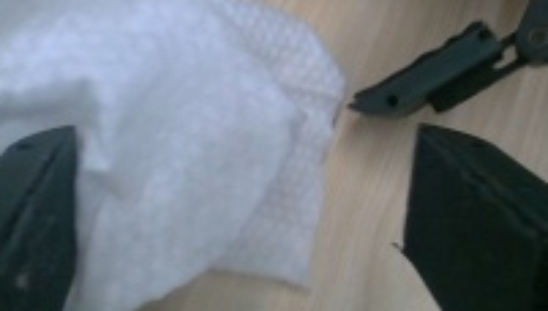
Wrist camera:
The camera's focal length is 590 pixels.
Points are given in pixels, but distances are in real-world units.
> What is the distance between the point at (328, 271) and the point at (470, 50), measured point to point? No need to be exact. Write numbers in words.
Seven centimetres
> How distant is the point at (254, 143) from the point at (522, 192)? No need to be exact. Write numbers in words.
Six centimetres
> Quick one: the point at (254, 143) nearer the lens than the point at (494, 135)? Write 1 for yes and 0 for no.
1
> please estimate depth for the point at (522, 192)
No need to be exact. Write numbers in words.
Eight centimetres
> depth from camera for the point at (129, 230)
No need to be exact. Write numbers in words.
Ten centimetres
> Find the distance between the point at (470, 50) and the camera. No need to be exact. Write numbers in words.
Fifteen centimetres
